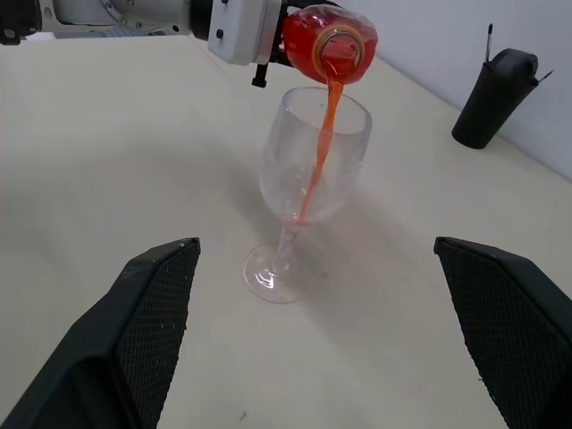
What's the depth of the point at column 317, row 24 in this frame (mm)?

About 209 mm.

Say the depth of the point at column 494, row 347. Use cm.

About 7.6 cm.

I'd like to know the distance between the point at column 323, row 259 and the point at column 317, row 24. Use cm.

About 21.7 cm.

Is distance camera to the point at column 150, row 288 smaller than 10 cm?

Yes.

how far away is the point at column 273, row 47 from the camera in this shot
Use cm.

About 24.2 cm.

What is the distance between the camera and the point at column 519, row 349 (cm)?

About 6.9 cm.

